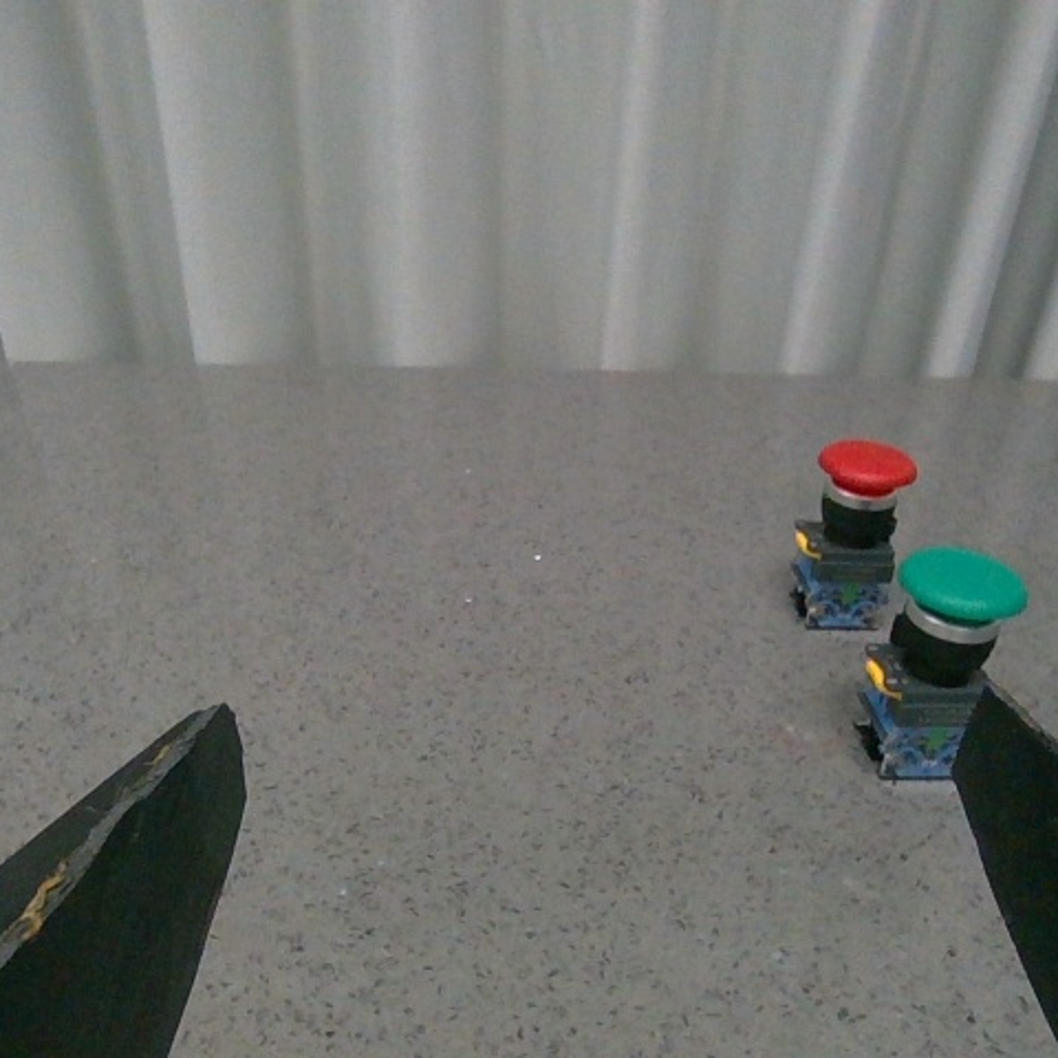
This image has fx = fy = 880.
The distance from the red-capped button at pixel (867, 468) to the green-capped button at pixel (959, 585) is 0.088 m.
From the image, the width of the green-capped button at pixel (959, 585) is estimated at 0.036 m.
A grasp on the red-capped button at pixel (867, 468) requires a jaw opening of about 0.036 m.
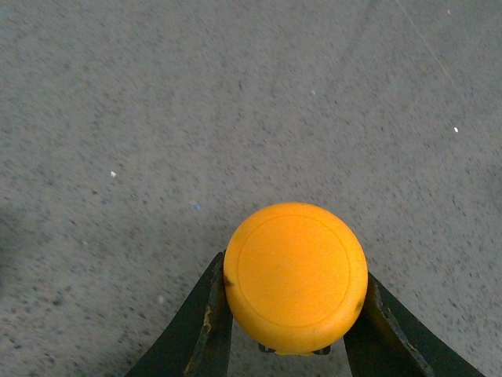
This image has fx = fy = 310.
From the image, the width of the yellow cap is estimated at 0.036 m.
